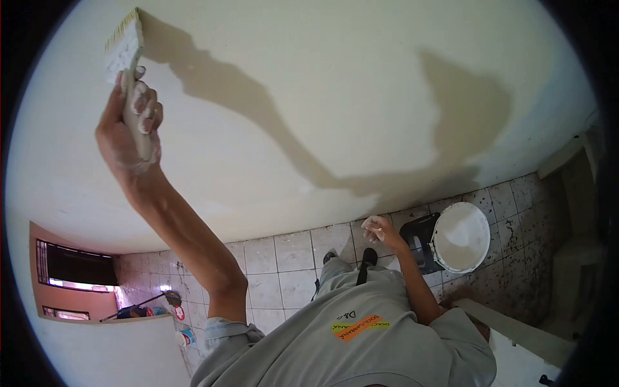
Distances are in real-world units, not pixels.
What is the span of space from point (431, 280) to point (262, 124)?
1431 mm

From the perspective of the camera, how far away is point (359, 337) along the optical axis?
0.212 metres

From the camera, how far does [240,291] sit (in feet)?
0.954

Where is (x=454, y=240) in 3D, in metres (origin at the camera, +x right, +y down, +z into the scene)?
(0.699, 0.189, 0.753)

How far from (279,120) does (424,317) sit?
49.2cm

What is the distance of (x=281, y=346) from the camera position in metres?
0.222

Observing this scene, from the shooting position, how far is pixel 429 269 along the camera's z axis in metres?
0.844

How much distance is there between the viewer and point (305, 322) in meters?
0.285

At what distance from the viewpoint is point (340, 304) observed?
0.331m

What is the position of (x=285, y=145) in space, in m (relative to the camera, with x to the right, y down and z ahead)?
(-0.048, -0.114, 0.389)

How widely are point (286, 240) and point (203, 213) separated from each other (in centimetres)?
97.1

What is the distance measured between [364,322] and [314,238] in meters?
1.216

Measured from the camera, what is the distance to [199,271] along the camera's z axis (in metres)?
0.224

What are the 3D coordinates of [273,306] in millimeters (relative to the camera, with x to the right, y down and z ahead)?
(-292, 854, 1425)

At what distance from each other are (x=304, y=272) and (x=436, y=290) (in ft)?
3.281

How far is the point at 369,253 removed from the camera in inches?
50.60

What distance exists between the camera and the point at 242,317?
26.3 cm
